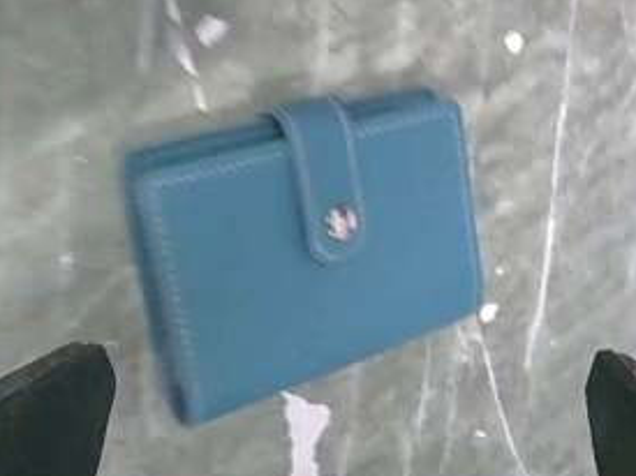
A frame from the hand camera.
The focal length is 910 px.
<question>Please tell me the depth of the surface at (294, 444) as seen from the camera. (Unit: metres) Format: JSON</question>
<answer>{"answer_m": 0.288}</answer>
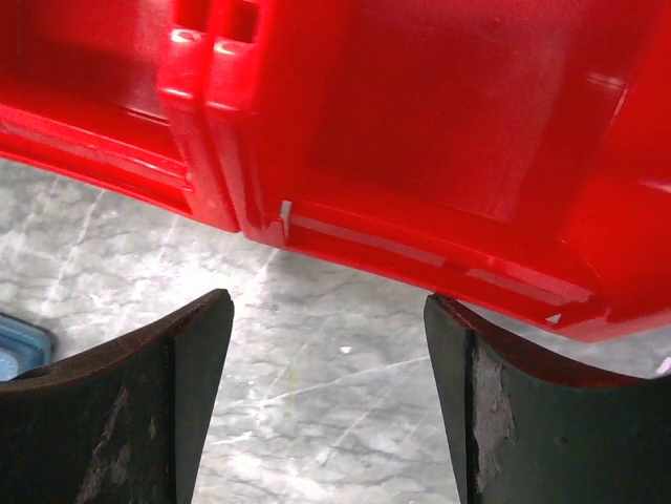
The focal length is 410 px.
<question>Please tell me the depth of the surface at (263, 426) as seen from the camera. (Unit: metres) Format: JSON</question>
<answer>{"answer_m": 0.195}</answer>
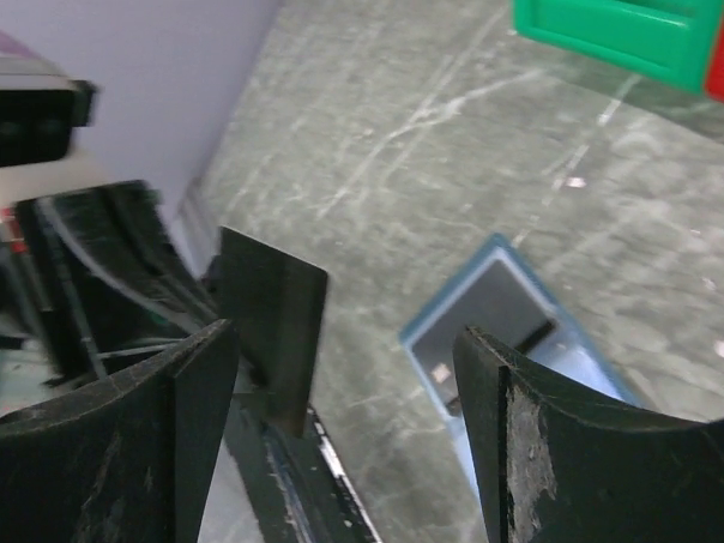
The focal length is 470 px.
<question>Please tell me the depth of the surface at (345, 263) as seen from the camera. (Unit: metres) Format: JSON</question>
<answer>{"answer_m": 0.405}</answer>
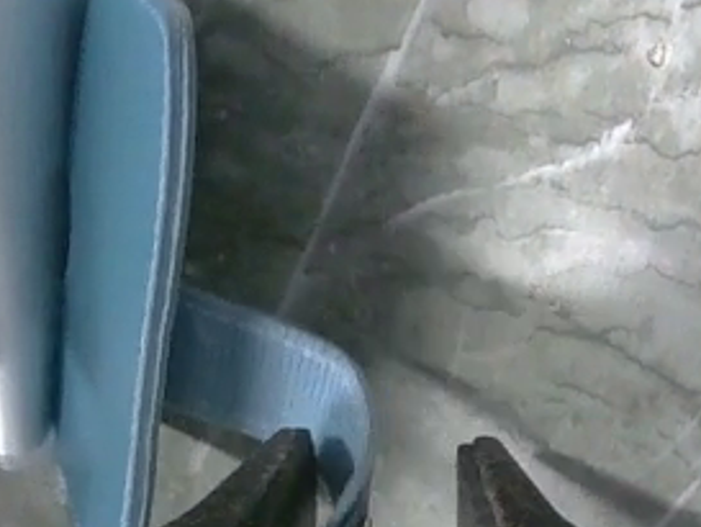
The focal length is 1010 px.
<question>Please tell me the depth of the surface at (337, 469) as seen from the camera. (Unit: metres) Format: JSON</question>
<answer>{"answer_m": 0.160}</answer>
